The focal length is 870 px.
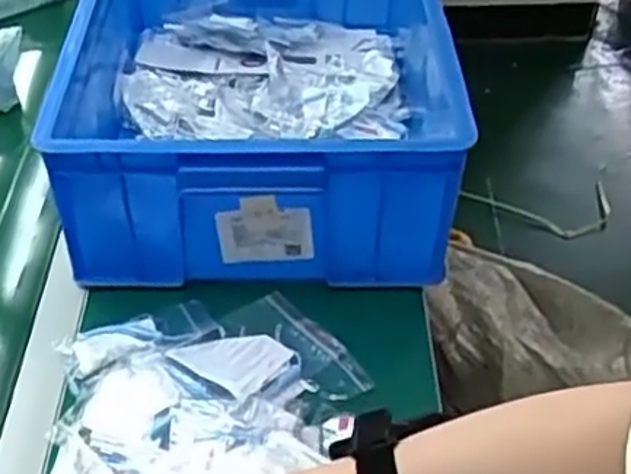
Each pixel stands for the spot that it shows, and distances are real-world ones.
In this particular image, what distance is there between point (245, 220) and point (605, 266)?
1370 millimetres

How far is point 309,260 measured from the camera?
75.8 centimetres

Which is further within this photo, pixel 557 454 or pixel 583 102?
pixel 583 102

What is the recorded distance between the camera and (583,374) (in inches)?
47.56

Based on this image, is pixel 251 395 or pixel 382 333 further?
pixel 382 333

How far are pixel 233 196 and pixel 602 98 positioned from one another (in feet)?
5.460

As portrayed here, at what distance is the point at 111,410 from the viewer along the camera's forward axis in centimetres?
63.9

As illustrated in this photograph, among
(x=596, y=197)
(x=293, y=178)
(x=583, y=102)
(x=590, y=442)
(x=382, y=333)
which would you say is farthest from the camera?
(x=583, y=102)

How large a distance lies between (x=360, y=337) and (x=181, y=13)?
0.504 metres

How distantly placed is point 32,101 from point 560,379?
0.858 m

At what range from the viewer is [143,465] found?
1.987 ft

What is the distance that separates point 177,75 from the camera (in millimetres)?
956

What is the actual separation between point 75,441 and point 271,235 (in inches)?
9.31

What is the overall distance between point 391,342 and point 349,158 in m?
0.167

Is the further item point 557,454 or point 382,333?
point 382,333

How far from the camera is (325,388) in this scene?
27.09 inches

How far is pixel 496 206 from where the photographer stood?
74.71 inches

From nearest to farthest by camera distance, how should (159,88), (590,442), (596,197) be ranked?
(590,442) → (159,88) → (596,197)

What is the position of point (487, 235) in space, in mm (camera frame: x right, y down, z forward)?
(364, -4, 1892)

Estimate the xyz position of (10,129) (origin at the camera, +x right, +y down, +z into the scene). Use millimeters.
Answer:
(-363, -129, 1002)

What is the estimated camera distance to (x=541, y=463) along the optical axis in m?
0.455

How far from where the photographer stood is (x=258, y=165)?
66.3 cm

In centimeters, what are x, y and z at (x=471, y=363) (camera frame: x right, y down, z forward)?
(20.5, 16.7, 117.5)
